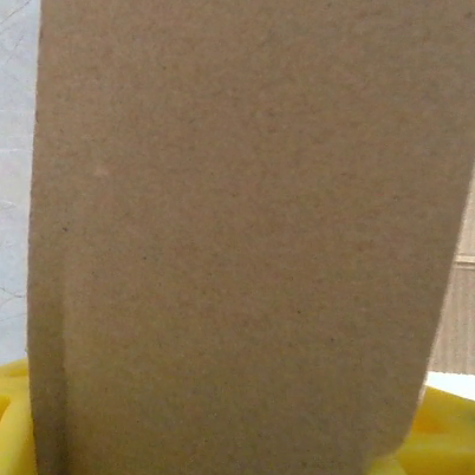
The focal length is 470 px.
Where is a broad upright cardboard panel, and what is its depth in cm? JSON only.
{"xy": [279, 149], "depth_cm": 4.9}
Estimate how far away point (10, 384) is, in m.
0.073
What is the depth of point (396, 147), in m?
0.046
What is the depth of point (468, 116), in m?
0.044
